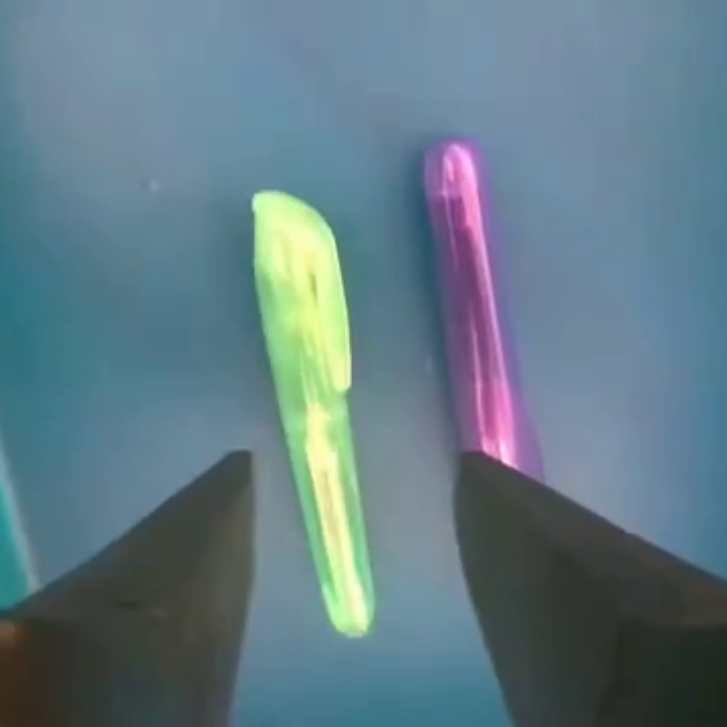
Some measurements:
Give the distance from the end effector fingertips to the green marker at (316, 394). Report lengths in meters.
0.019 meters
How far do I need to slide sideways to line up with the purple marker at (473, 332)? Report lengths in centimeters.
Right 2.2 centimeters
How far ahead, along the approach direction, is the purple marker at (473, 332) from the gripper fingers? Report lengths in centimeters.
2.0 centimeters
